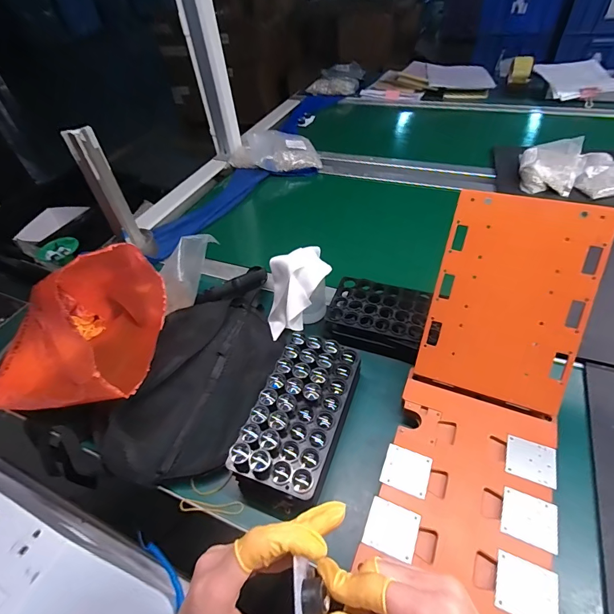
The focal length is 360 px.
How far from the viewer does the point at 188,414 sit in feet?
1.594

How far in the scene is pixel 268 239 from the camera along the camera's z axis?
112.5 centimetres

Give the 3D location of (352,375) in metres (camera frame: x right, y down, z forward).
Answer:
(0.058, 0.087, 0.459)

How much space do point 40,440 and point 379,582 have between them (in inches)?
20.17

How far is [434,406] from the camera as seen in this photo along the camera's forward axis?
1.440 ft

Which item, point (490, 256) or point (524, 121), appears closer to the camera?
point (490, 256)

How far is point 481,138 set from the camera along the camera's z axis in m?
1.234

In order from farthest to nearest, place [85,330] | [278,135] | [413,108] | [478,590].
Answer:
[413,108] → [278,135] → [85,330] → [478,590]

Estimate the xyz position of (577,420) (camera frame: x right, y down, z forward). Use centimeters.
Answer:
(33.2, 13.9, 44.3)

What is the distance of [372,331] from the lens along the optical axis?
1.717 feet

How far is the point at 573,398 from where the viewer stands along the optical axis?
0.464 m

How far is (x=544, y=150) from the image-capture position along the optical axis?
813 mm

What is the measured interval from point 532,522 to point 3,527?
1.936 ft

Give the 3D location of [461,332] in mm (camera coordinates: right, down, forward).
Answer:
(187, 31, 437)

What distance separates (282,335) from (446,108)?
112.2 centimetres

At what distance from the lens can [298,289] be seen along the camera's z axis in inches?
20.35

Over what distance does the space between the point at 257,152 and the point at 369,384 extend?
70.4cm

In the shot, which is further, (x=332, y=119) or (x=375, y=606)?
(x=332, y=119)

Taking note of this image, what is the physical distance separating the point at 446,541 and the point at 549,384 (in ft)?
0.667

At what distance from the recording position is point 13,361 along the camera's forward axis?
526 millimetres

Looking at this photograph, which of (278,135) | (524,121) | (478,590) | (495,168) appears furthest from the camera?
(524,121)

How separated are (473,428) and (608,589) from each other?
17.1cm

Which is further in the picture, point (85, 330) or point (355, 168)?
point (355, 168)
